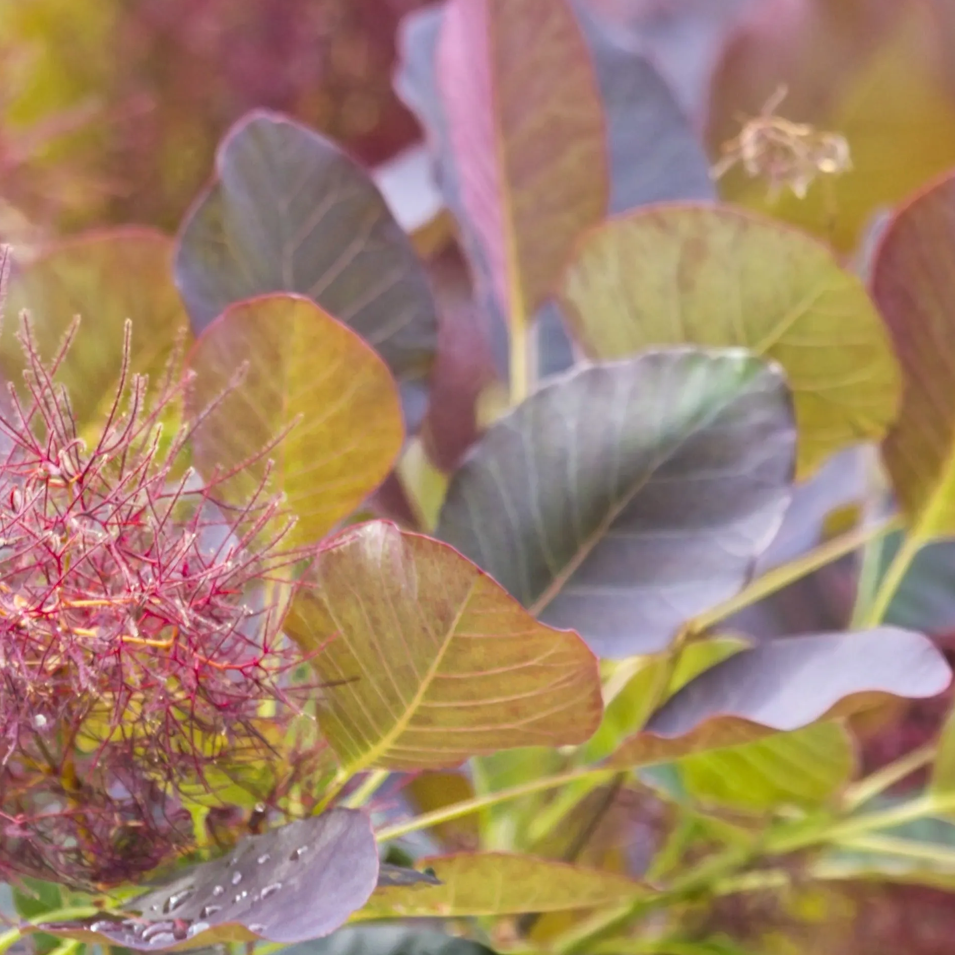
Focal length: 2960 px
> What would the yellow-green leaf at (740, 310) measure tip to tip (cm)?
~5.3 cm
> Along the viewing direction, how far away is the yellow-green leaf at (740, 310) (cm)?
~44.8 cm
